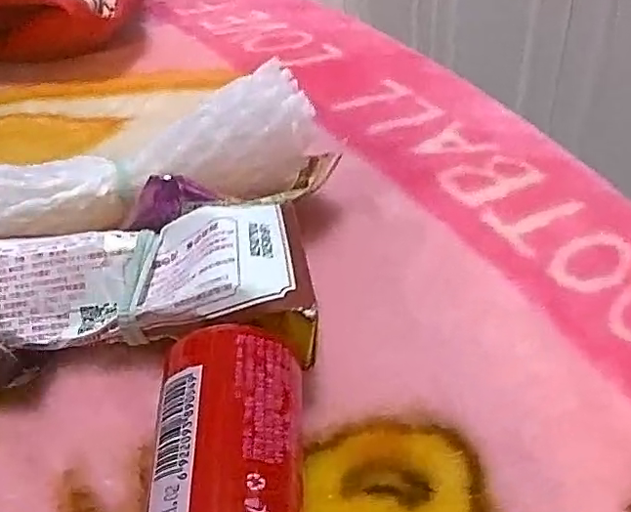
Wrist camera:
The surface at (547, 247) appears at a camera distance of 216 mm.
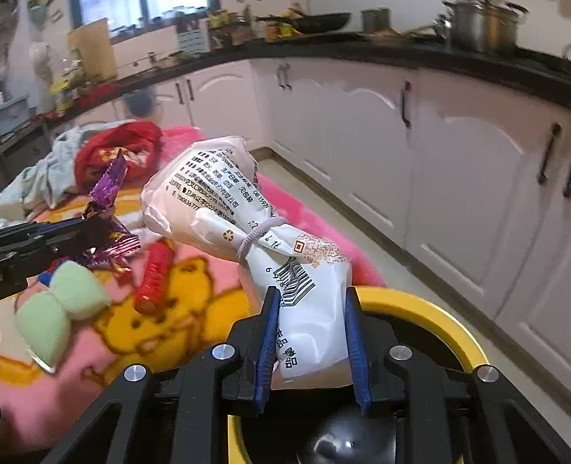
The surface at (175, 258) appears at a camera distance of 347 mm.
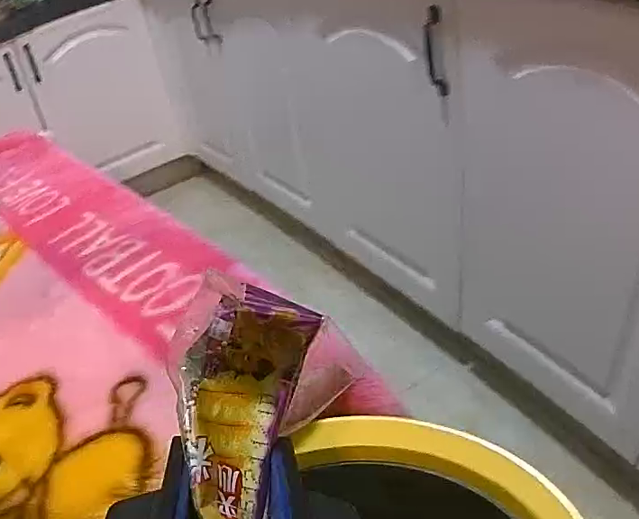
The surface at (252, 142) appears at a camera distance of 1380 mm.
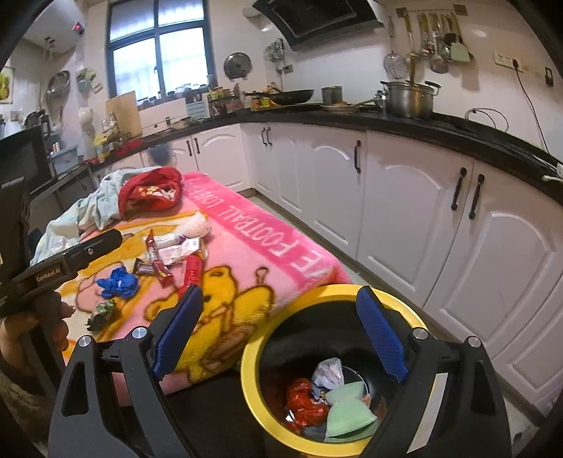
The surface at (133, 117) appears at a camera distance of 1469 mm.
